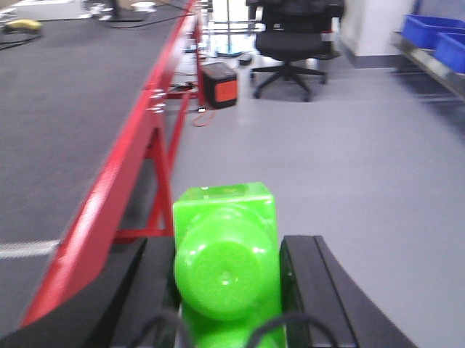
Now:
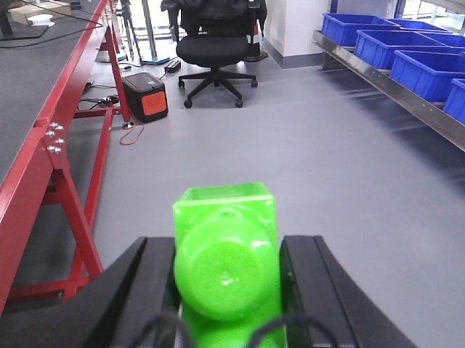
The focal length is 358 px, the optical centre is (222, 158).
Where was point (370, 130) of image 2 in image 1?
[441, 135]
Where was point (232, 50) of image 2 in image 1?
[306, 46]
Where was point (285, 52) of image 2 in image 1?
[359, 52]
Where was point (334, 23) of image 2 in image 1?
[415, 25]
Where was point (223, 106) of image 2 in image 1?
[290, 100]
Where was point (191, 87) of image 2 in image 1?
[262, 79]
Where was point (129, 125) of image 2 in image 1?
[202, 110]
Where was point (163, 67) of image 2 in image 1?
[236, 59]
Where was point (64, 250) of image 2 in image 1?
[141, 207]
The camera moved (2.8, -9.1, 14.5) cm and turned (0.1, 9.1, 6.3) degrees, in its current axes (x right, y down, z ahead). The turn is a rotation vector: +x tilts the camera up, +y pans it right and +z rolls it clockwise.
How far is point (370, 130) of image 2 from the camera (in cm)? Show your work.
Same point in image 1: (441, 135)
Lens distortion: small
With the camera's turn undone = (441, 135) rotated by (-0.1, -9.1, -6.3) degrees = (366, 118)
Parallax in y = 118 − 130 = -12 px
Pixels from centre = 118 − 158 = -40 px
Depth = (focal length × move down − pixels from centre × move ahead) / parallax = (358 × (-9.1) − (-40) × 14.5) / (-12) = (-3257.8 − (-580)) / (-12) = -2677.8 / (-12) = 223.2 cm
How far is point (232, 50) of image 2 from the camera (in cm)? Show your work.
Same point in image 1: (306, 46)
Lens distortion: small
With the camera's turn undone = (306, 46) rotated by (-0.1, -9.1, -6.3) degrees = (235, 44)
Parallax in y = 44 − 50 = -6 px, too small to triangulate
Depth ≈ 237.4 cm
